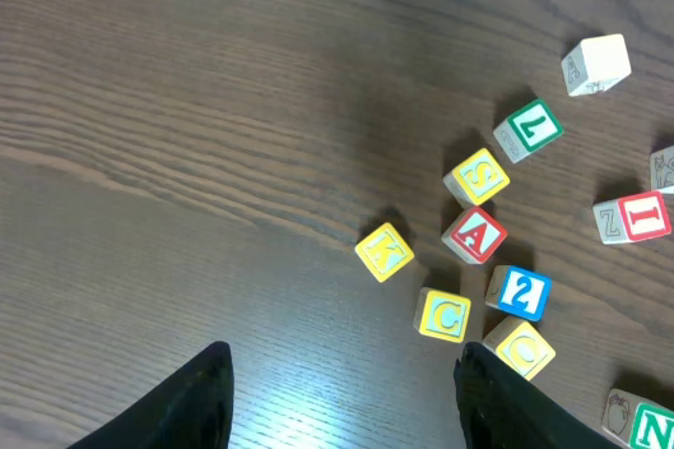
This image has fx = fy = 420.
Input: If the yellow cube at (514, 341) slid sideways at a constant speed, which way, left or right, would get it out of the photo sooner?
Output: right
Input: Turn the image a quarter turn counterclockwise. Which of the block at (596, 66) or the yellow cube at (514, 341) would then be further left?
Output: the block
Input: Going to the block at (596, 66) and then back again, does the gripper move rightward first, in the camera's view?
Output: yes
Input: Would the block at (596, 66) mostly fit inside a crop of the image's right half?
Output: yes
